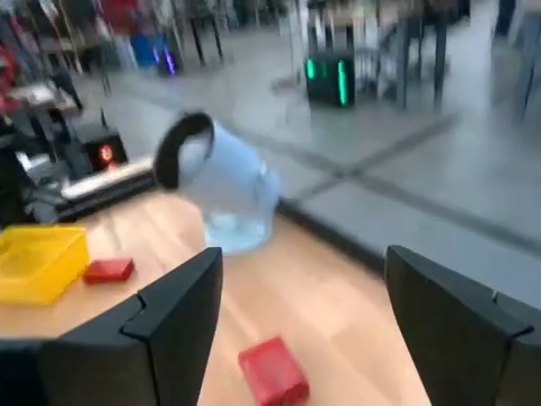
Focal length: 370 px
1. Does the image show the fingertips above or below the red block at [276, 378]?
In the image, the fingertips are above the red block at [276, 378].
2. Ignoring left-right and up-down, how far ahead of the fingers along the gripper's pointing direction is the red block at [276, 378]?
Something like 5.7 in.
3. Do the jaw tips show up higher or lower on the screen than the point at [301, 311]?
In the 2D image, the jaw tips appear higher than the point at [301, 311].
